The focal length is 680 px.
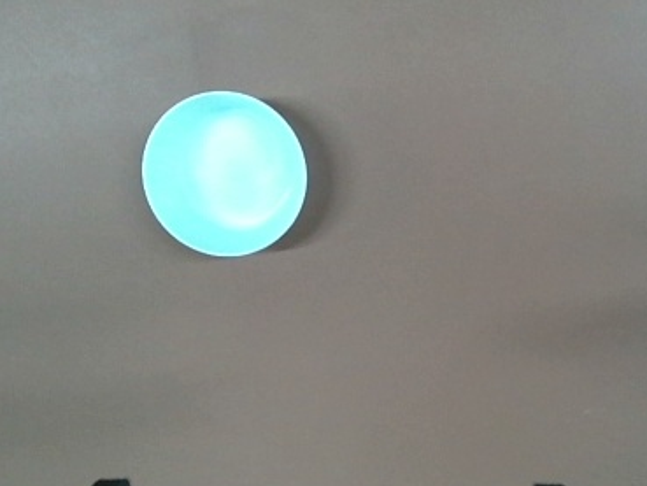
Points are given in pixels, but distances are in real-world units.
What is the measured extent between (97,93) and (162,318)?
185 millimetres

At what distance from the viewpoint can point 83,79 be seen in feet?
1.78

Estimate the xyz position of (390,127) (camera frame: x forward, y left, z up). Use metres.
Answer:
(0.520, -0.052, 0.089)

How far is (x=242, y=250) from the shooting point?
0.52 metres

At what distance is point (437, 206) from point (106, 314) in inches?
11.32

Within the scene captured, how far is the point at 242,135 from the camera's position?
1.737 feet

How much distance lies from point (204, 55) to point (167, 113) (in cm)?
5.3

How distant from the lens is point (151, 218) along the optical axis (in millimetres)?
557

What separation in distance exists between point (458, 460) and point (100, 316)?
323 millimetres

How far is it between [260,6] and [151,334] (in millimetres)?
277

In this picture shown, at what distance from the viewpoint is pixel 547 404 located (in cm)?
54.8

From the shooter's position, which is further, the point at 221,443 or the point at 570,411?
the point at 221,443

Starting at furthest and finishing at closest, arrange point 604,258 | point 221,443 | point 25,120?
point 221,443
point 25,120
point 604,258

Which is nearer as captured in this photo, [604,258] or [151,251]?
[604,258]

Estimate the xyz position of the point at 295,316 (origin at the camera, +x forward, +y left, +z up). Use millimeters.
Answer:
(559, 22, -60)

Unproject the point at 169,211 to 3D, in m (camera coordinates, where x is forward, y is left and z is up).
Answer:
(0.529, 0.116, 0.024)

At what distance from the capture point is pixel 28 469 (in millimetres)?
616

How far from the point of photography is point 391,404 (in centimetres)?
56.4

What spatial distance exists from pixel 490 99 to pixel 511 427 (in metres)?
0.27

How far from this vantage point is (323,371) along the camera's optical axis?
1.855 feet

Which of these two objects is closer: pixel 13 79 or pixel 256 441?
pixel 13 79

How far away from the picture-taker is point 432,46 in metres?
0.50

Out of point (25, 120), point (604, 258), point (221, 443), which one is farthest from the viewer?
point (221, 443)
